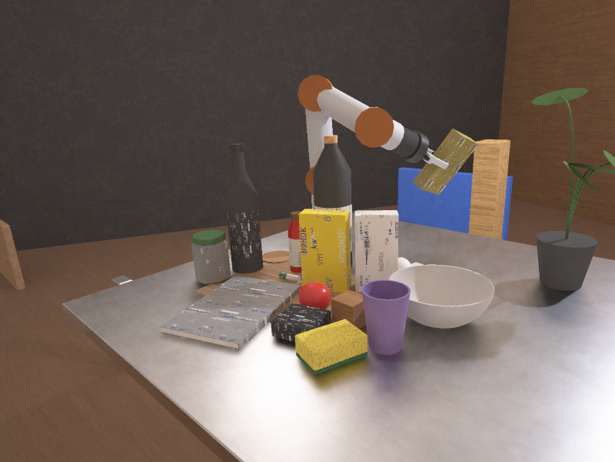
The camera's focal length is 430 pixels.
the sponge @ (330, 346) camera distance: 0.642 metres
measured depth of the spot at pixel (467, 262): 1.031 metres
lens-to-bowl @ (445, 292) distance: 0.835 metres
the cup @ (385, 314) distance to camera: 0.649 metres
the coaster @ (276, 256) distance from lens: 1.119 metres
